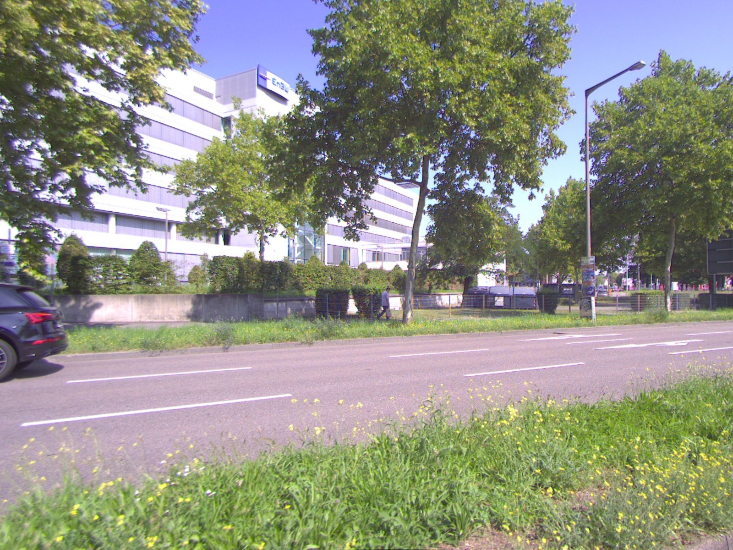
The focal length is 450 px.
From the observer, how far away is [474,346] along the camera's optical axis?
1116cm

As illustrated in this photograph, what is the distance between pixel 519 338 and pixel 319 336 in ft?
19.0

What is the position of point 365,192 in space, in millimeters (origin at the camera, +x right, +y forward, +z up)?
(-8, 18141, 3179)

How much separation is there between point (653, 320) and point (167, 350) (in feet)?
64.4

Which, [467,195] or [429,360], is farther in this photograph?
[467,195]

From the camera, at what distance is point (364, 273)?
115ft

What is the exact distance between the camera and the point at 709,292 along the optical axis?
38709 mm

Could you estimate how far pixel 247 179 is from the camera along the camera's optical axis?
32.3 m

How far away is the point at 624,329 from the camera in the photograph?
15335mm

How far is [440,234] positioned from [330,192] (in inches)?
190

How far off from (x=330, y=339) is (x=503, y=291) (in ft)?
97.9

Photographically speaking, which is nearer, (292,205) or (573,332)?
(573,332)

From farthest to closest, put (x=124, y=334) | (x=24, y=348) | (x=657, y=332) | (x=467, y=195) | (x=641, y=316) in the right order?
(x=641, y=316), (x=467, y=195), (x=657, y=332), (x=124, y=334), (x=24, y=348)

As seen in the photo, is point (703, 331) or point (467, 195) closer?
point (703, 331)

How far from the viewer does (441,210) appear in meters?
19.3

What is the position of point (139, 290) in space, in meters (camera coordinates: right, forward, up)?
(-10.09, 20.97, -0.67)

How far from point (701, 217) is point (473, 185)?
16005 mm

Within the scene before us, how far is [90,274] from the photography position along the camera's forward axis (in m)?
20.3

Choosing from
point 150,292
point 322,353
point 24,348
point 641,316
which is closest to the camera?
point 24,348

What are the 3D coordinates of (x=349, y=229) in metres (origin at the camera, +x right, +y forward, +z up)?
(-0.64, 18.08, 1.74)

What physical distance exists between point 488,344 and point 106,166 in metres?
10.3

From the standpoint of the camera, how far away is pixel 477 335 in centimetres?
1412

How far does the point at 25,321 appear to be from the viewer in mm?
8037
